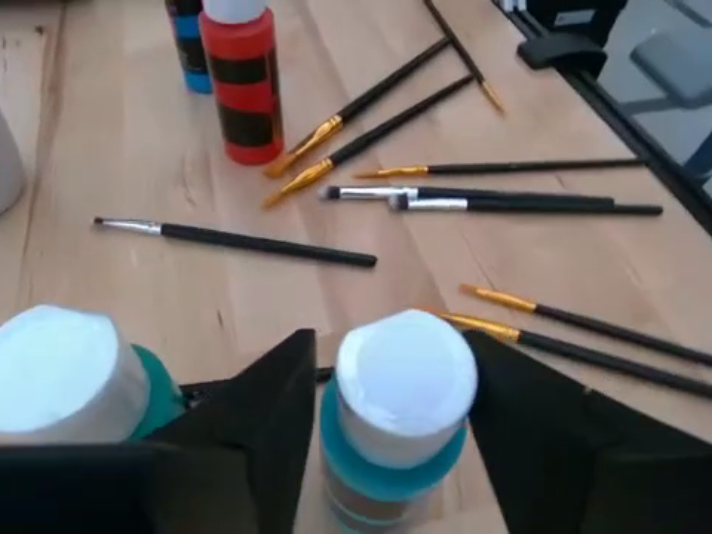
- Give me the range from the camera to the point at (614, 297). A rough figure will do. Answer in a sentence.
- The depth is 22 centimetres.
- Estimate how far the point at (503, 444) lies from the white cap near (405, 377) in the physical scene. A rough figure will do. Tell me briefly.
- Estimated: 2 centimetres.
- Report the depth value at the white cap near (405, 377). A rough figure will do. Answer in a sentence.
- It's roughly 9 centimetres from the lens.
- Depth reading at the point at (497, 432)? A rough figure will do. Tell me briefly.
- About 9 centimetres from the camera.
- Of the point at (399, 214) and the point at (503, 444), which lies nearer to the camera? Answer in a sentence.
- The point at (503, 444) sits closer.
- Find the distance between the point at (25, 135) and the camera. A rough figure will do. Answer in a sentence.
- Its depth is about 27 centimetres.
- Please tell me the depth of the point at (223, 80) as seen from the camera. A rough figure will do. Answer in a sentence.
- It's 23 centimetres away.
